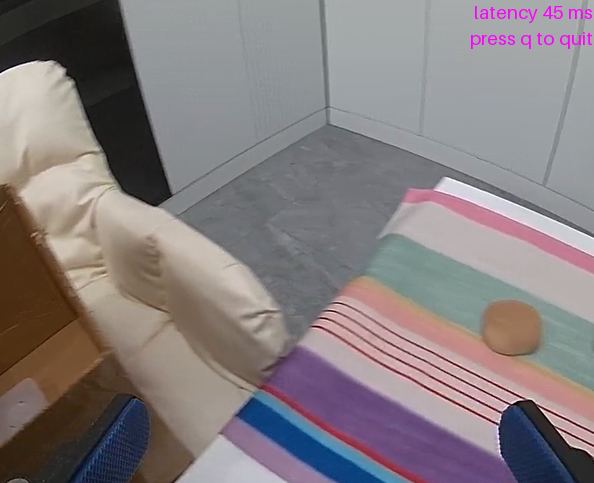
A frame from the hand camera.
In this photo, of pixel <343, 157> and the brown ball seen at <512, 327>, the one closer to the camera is the brown ball seen at <512, 327>.
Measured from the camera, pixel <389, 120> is 4.9 ft away.
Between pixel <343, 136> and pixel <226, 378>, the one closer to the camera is pixel <226, 378>.
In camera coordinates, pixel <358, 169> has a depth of 4.7 ft.
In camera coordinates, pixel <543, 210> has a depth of 4.0 ft.
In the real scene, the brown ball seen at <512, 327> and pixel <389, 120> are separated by 4.1 ft, point to point.
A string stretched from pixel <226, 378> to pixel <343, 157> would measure 3.9 ft.
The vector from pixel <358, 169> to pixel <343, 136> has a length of 0.8 ft.
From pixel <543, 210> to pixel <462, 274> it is 3.3 ft.
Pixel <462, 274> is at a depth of 1.5 ft.
